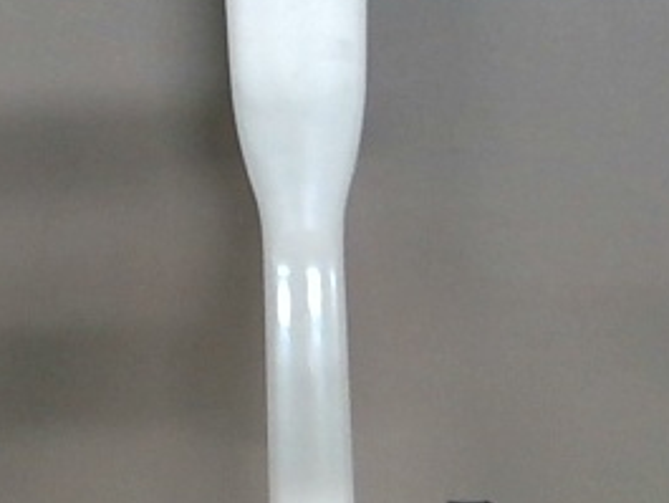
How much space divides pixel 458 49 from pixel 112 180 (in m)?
0.121

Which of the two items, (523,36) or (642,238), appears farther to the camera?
(642,238)

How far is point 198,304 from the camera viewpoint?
0.339m

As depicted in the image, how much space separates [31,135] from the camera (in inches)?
12.38

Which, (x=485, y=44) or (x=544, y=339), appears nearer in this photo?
(x=485, y=44)

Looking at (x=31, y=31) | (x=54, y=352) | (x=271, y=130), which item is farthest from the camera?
(x=54, y=352)

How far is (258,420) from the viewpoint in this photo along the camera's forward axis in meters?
0.355

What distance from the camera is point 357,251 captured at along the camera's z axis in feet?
1.105

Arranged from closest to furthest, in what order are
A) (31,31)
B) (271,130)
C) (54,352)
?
(271,130), (31,31), (54,352)

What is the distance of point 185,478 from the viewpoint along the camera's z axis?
361 mm

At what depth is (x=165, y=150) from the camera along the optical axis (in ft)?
1.048

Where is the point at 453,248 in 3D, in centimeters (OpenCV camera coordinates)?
(3.9, -0.1, 34.0)

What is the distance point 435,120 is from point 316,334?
0.086 m

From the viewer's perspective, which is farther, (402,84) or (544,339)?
(544,339)

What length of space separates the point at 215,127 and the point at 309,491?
117 mm

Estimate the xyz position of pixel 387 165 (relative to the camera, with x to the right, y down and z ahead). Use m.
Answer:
(0.017, -0.029, 0.328)

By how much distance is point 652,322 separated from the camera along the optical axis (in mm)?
354

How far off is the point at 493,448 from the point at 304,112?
15.9cm

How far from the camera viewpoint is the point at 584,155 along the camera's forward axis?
33.2cm

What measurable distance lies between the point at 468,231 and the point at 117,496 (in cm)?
16.0

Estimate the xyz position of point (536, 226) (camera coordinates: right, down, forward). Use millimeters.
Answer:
(67, -9, 339)

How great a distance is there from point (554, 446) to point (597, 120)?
11.9 cm

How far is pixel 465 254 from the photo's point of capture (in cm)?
34.1
